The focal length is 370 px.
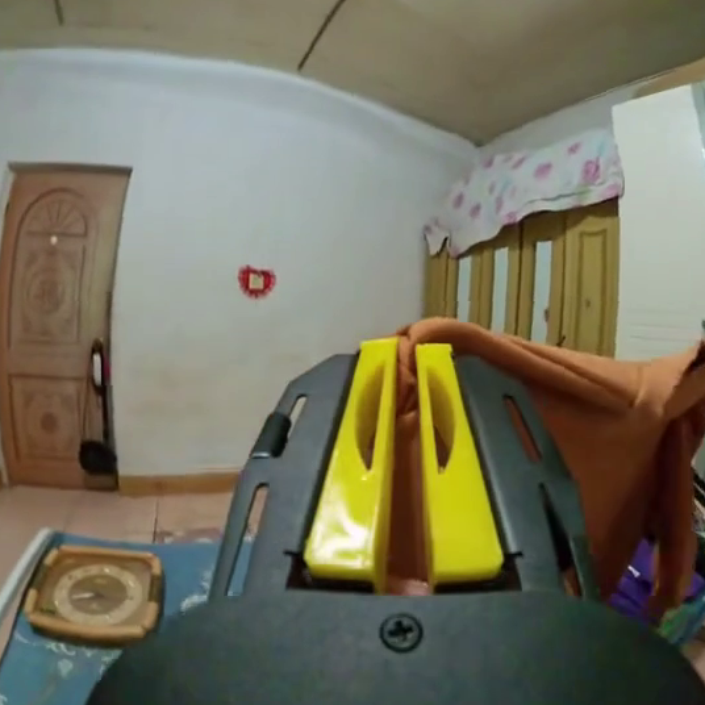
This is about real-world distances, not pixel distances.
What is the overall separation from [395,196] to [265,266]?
1.806 meters

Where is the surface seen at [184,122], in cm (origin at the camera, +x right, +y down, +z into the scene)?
(-191.5, -249.1, 346.5)

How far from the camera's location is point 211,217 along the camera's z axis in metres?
3.653

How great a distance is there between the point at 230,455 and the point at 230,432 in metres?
0.258

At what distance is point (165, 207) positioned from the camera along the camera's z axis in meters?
3.498

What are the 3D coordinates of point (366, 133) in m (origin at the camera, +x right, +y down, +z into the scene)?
(0.109, -2.699, 4.149)

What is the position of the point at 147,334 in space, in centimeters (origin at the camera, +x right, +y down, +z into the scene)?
(-210.0, -17.9, 353.5)

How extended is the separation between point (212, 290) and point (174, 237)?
69.1 centimetres

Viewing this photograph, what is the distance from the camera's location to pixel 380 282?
429.3 cm

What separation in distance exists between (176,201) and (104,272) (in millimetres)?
1062

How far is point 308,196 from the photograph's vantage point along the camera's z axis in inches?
156.18

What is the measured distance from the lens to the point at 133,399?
138.16 inches

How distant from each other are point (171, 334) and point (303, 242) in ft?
5.549

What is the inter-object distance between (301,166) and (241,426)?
9.611 feet

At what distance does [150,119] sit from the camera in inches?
131.61

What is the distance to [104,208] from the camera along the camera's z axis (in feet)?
11.079

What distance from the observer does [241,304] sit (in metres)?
3.809

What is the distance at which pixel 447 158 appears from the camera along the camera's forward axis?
4.549 meters
